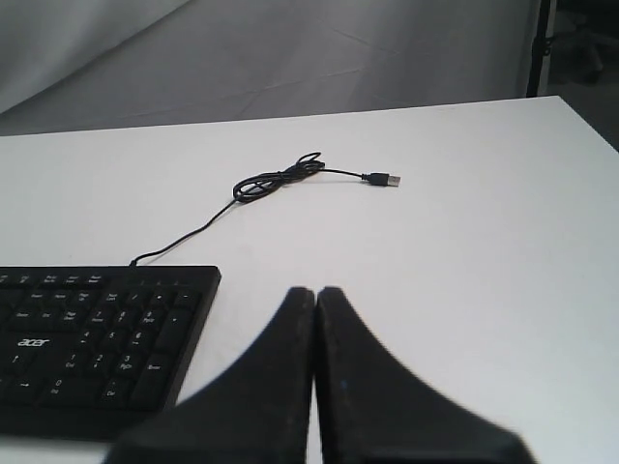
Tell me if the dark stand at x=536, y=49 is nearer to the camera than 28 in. Nope.
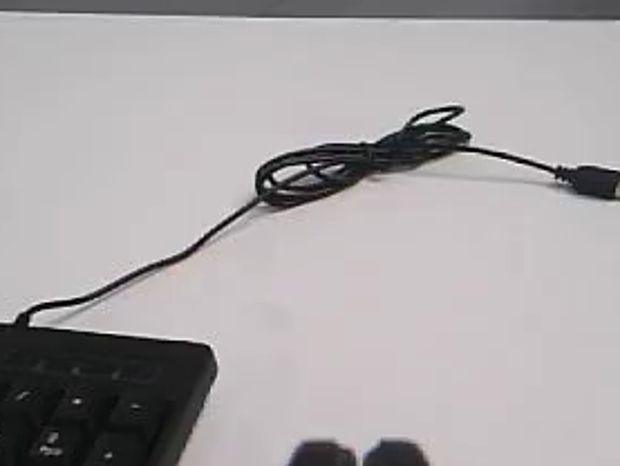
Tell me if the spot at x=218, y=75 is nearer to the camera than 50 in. Yep.
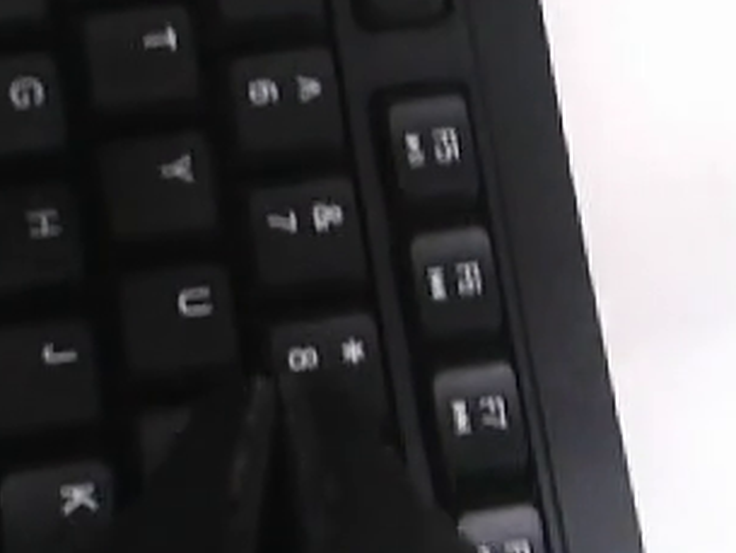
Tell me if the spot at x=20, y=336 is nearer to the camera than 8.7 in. Yep.
